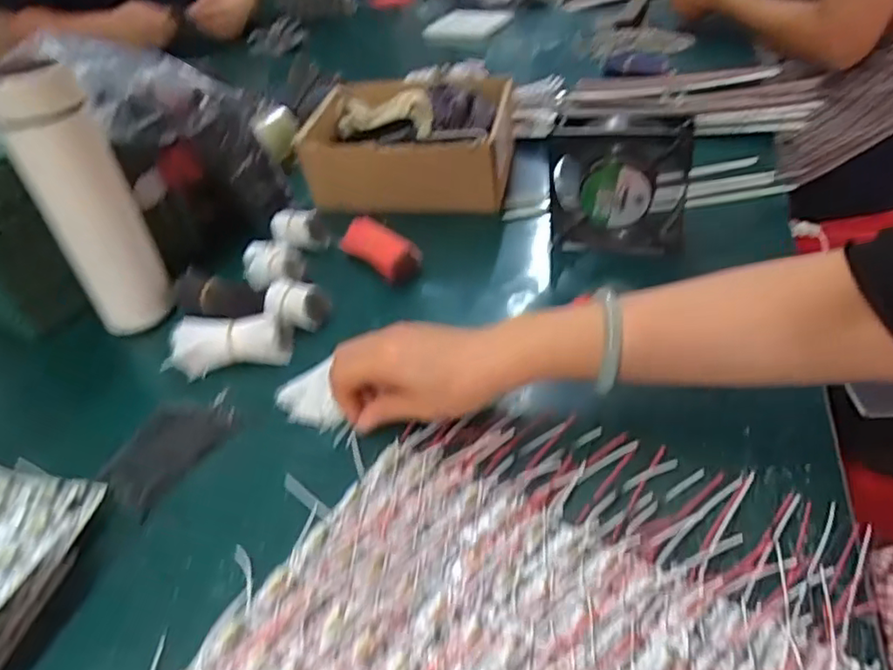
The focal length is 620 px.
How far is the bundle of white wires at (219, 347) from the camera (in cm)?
51.2
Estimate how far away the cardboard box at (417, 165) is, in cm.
69.6
